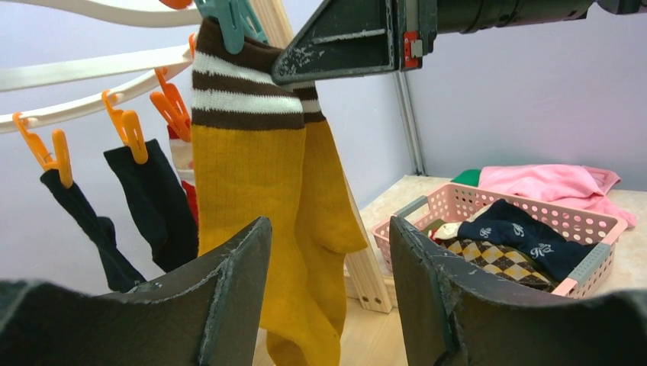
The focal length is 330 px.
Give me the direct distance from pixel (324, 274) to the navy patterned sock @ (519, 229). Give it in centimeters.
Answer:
35.7 cm.
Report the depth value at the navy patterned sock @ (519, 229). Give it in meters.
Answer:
0.497 m.
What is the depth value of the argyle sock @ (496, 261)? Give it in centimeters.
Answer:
44.7 cm.
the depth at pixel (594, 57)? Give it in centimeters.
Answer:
61.3 cm.
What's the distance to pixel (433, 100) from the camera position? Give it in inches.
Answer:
34.8 in.
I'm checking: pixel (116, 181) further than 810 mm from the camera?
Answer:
Nope.
